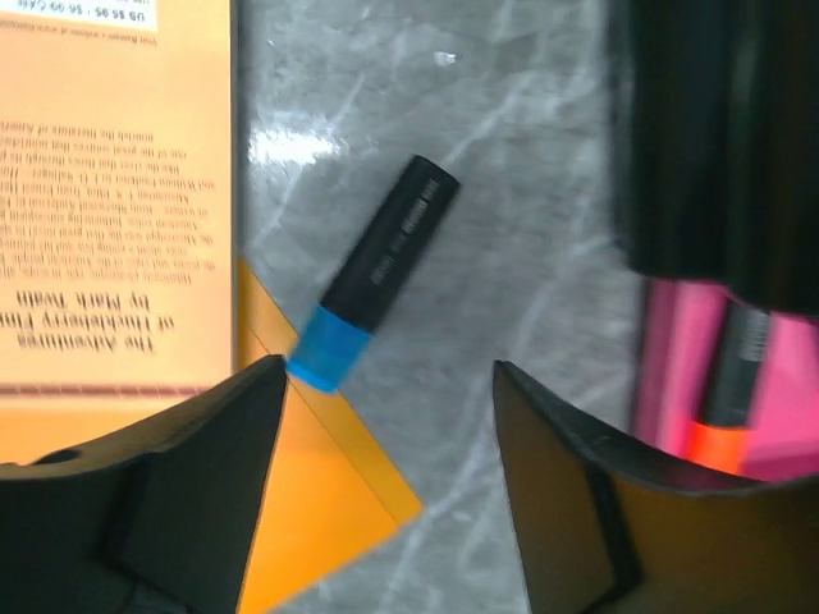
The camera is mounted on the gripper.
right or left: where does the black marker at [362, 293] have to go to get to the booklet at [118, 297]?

left

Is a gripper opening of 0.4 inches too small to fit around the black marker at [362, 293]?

yep

